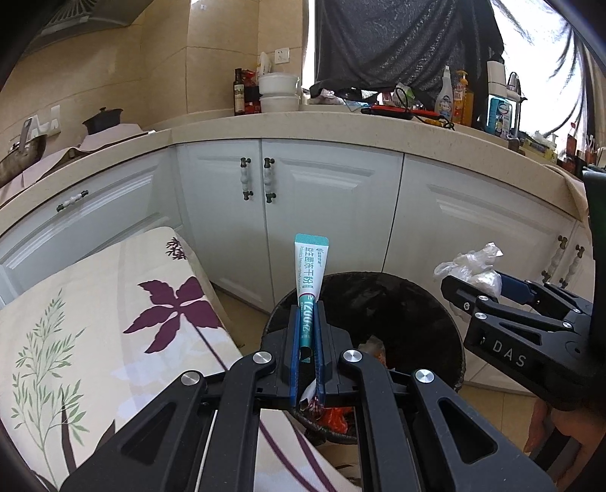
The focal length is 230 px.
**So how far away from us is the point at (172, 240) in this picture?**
Approximately 33.8 centimetres.

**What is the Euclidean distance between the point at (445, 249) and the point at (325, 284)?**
Approximately 28.5 centimetres.

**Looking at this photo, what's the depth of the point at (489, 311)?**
Approximately 9.7 centimetres.

